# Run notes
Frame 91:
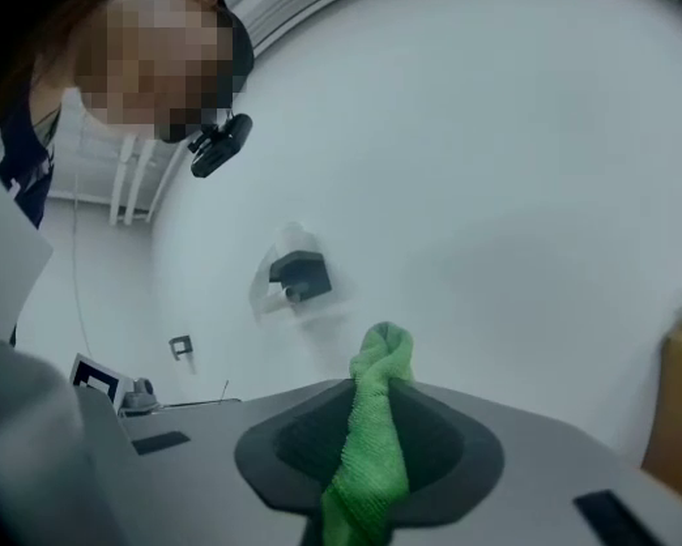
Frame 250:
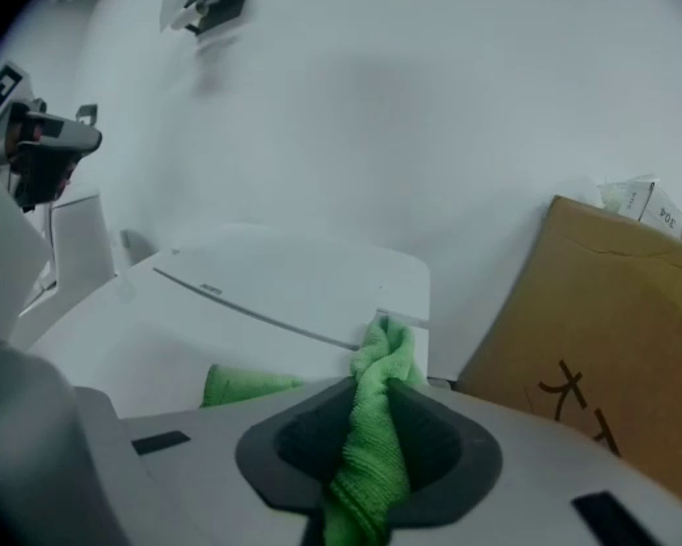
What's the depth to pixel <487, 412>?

5.7 centimetres

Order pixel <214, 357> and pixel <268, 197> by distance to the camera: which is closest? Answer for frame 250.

Pixel <214, 357>

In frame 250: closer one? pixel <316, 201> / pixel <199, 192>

Pixel <316, 201>

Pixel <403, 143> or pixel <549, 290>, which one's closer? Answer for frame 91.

Pixel <549, 290>

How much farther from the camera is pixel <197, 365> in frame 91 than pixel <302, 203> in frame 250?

73.0 centimetres

